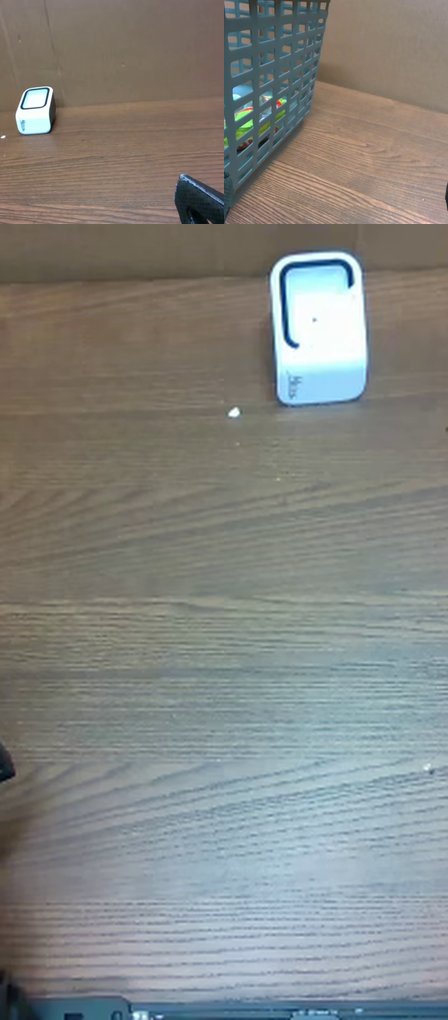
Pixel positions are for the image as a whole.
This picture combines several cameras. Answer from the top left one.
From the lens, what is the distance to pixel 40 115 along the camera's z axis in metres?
0.48

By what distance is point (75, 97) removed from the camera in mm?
635

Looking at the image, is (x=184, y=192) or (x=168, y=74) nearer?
(x=184, y=192)

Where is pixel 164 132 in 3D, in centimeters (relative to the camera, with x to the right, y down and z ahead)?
(11.3, 4.7, 47.7)

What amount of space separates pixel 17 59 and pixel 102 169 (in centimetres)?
43.2

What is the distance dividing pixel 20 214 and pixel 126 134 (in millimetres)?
276

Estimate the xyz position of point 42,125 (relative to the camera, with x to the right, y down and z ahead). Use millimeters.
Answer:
(-176, 34, 491)

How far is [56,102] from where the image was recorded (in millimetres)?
642

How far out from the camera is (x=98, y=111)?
23.78 inches

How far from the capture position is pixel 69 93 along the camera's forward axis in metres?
0.63

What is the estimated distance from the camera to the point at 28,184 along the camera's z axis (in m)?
0.35

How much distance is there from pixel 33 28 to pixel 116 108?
0.33m

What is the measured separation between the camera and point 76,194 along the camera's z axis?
32.6cm

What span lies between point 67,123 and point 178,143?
27.7 centimetres

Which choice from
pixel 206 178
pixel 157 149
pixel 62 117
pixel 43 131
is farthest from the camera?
pixel 62 117

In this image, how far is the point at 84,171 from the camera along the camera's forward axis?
37.2 cm

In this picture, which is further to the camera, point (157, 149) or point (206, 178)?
point (157, 149)

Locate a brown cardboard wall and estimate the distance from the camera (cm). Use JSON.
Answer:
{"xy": [129, 50], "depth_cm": 57.5}
